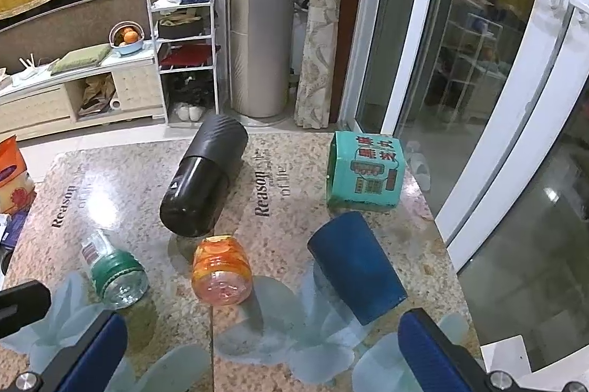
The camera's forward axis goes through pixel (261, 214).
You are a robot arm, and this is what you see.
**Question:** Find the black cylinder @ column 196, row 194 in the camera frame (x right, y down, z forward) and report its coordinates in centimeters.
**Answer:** (-8.1, -2.8, 37.8)

